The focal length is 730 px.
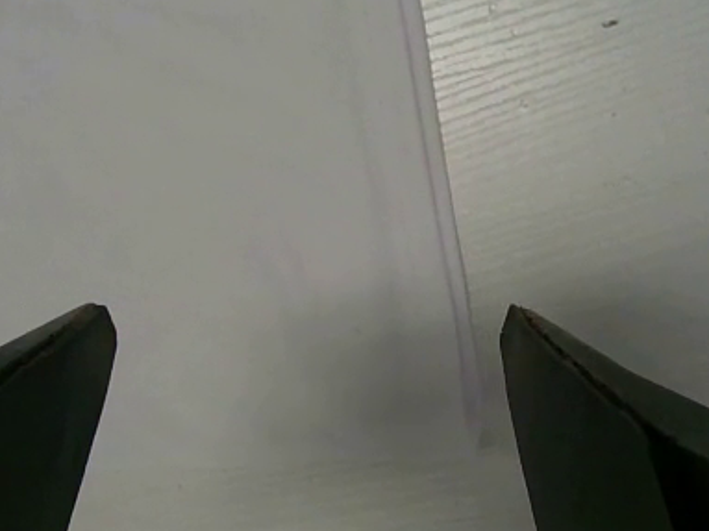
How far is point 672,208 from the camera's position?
0.717ft

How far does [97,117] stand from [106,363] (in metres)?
0.136

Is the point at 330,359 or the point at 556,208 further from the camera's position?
the point at 330,359

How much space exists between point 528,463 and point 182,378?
15.5 cm

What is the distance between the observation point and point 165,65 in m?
0.246

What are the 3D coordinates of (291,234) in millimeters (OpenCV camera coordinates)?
(-21, -11, 244)

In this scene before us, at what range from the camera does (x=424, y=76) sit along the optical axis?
0.229 m

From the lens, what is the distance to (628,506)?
0.295 ft

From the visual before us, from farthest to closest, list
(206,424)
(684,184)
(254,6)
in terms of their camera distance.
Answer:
(206,424), (254,6), (684,184)

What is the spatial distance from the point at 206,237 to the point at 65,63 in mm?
81

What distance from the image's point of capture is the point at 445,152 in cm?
23.0

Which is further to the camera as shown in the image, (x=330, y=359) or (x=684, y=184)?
(x=330, y=359)

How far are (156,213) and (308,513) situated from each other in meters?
0.118

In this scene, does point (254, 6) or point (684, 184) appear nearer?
point (684, 184)

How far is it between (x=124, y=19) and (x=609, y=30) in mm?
160

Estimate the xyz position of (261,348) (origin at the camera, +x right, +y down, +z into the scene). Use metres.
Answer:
(-0.032, 0.029, 0.251)

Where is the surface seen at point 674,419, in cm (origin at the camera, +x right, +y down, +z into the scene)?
(4.0, 1.9, 9.1)

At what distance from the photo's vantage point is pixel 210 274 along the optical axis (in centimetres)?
25.2

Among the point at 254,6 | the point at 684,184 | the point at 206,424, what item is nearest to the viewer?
the point at 684,184

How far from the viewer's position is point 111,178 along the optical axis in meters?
0.255

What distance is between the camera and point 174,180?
25.0 centimetres

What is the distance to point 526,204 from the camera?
8.95 inches
